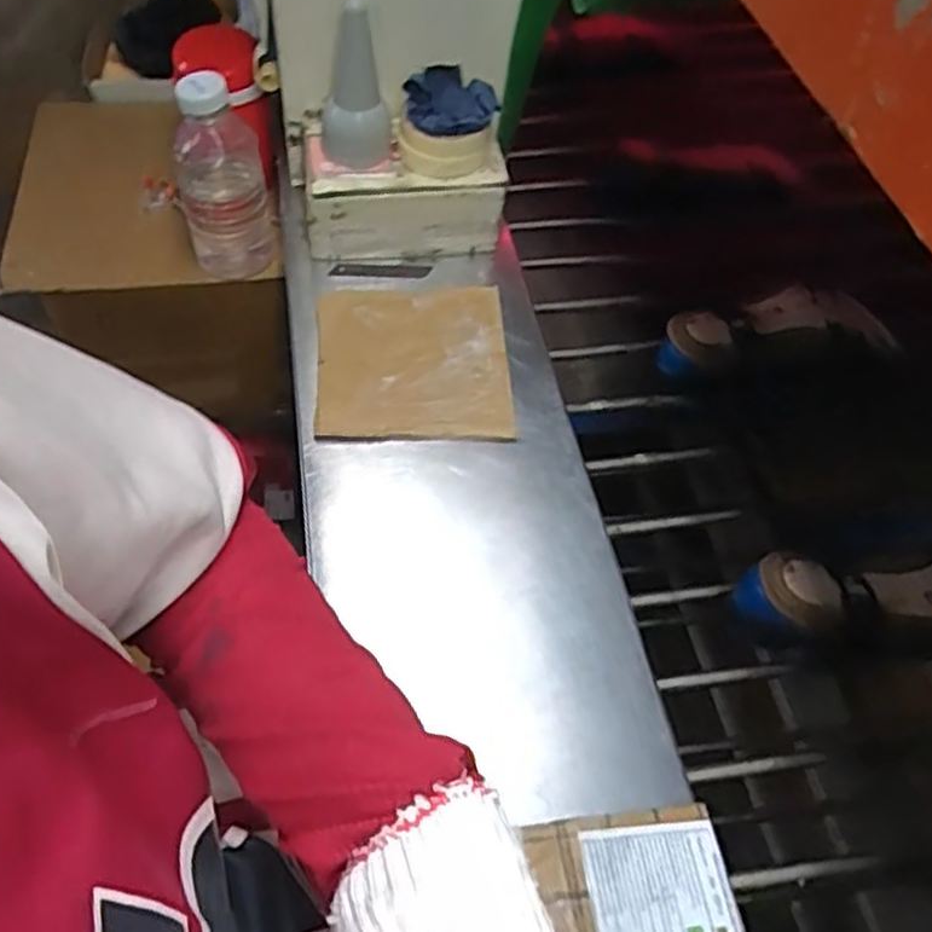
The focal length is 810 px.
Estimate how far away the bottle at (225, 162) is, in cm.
85.6
